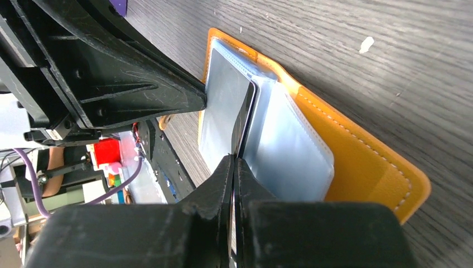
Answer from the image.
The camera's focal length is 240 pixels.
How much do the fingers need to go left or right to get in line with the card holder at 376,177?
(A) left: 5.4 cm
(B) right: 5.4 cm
(B) right: 5.4 cm

